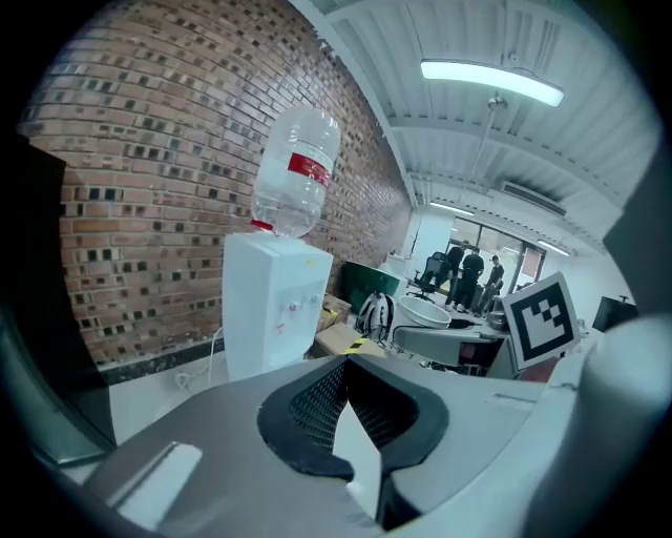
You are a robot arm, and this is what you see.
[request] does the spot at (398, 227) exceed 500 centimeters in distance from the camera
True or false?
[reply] False
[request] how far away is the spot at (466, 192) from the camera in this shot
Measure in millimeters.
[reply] It's 2962 millimeters away.
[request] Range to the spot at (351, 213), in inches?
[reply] Estimated at 66.7 inches.
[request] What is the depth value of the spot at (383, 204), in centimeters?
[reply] Maybe 239.6 centimeters.
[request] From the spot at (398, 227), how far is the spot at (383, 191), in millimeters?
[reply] It's about 1598 millimeters.
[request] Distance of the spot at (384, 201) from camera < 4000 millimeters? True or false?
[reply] True
